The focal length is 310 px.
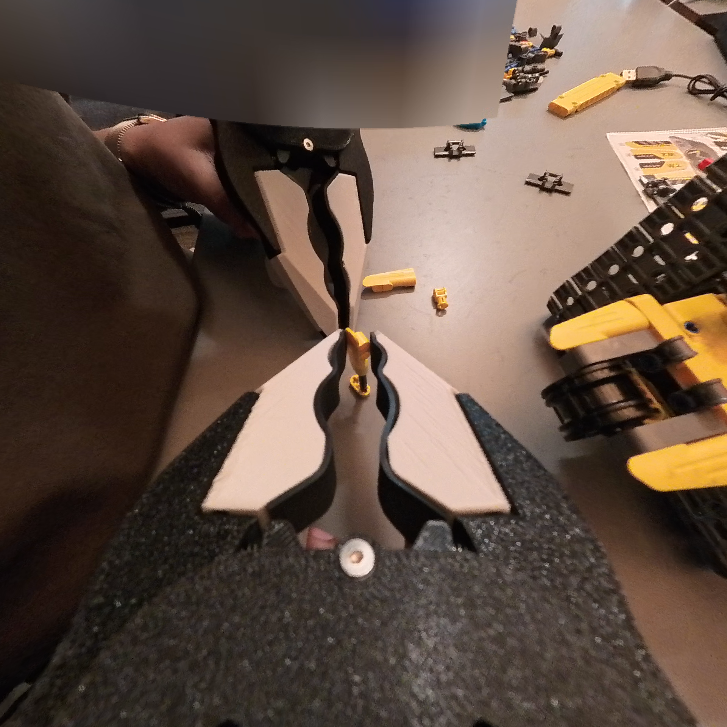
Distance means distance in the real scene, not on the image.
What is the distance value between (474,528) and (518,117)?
0.405 meters

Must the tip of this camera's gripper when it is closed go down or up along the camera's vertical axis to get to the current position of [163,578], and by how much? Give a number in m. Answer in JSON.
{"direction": "down", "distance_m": 0.051}

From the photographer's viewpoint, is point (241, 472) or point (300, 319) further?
point (300, 319)

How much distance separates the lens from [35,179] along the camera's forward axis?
0.465ft

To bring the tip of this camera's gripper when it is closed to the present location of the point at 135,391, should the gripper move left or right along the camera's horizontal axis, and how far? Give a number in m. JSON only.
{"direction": "left", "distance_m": 0.128}

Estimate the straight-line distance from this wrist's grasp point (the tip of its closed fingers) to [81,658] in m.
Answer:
0.129

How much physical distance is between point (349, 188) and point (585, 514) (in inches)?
8.65

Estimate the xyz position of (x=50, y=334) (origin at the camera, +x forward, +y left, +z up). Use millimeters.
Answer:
(140, 144, 13)

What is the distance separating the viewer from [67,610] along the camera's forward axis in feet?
0.468

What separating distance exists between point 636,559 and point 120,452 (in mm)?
259

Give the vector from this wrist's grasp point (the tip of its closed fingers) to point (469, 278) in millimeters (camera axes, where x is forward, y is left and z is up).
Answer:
(72, -78, 48)

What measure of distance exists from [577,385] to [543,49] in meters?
0.468

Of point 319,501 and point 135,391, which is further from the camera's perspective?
point 135,391

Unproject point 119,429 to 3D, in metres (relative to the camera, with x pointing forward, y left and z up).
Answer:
(0.161, 0.129, -0.035)

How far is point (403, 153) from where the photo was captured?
0.298 metres

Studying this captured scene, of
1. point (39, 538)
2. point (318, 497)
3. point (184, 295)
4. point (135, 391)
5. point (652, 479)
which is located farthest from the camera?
point (184, 295)

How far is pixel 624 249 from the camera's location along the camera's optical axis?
0.148 meters

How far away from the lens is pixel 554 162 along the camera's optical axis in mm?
277

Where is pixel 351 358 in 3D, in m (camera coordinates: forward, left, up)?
(0.152, 0.006, 0.002)

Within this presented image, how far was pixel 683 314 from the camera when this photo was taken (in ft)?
0.383

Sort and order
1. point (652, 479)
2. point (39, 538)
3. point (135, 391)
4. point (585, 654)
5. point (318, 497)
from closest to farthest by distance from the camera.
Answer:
1. point (585, 654)
2. point (318, 497)
3. point (652, 479)
4. point (39, 538)
5. point (135, 391)

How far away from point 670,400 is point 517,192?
22.4 centimetres

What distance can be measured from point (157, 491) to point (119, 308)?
152 millimetres

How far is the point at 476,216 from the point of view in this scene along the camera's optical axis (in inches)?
9.96

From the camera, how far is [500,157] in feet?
0.937

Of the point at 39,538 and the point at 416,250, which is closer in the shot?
the point at 39,538

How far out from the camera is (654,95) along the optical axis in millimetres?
316
